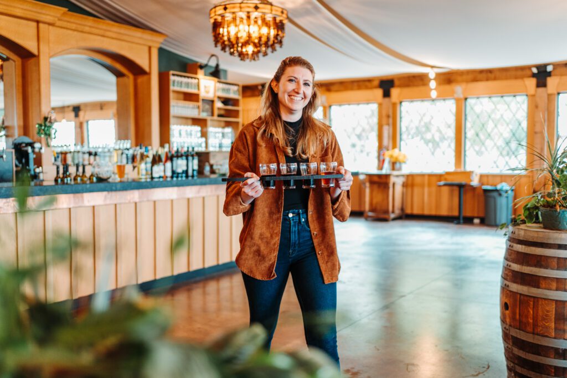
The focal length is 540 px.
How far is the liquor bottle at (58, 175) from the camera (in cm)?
477.7
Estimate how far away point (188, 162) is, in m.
5.82
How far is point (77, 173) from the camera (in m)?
4.87
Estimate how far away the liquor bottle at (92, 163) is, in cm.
481.6
